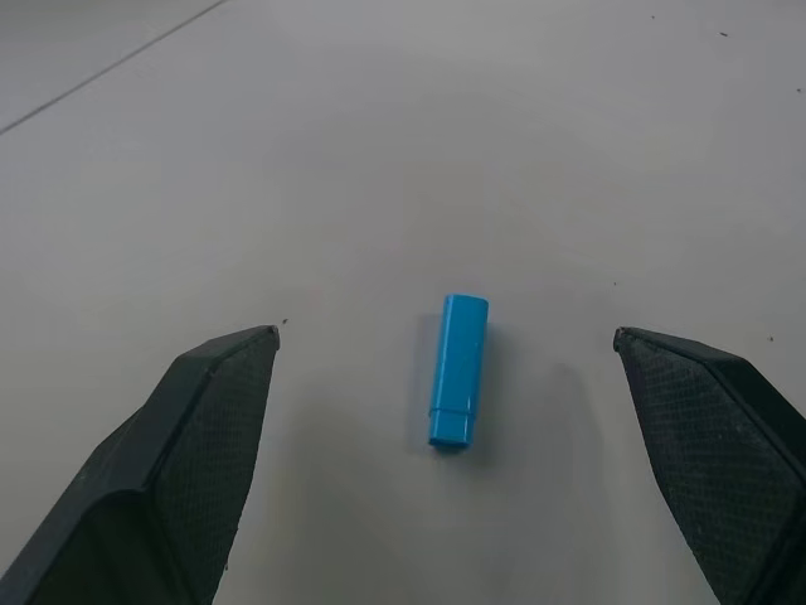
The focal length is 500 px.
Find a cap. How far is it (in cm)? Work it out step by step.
Pixel: (459, 369)
Edges: (450, 448), (466, 295)
Size in pixels = sqrt((466 - 450)^2 + (448 - 295)^2) = 154 px
True size ≈ 3.4 cm
Depth = focal length * true size / size in pixels = 500 * 3.4 / 154 = 11.0 cm
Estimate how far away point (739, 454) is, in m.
0.07
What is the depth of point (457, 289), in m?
0.12
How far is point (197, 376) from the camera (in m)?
0.07
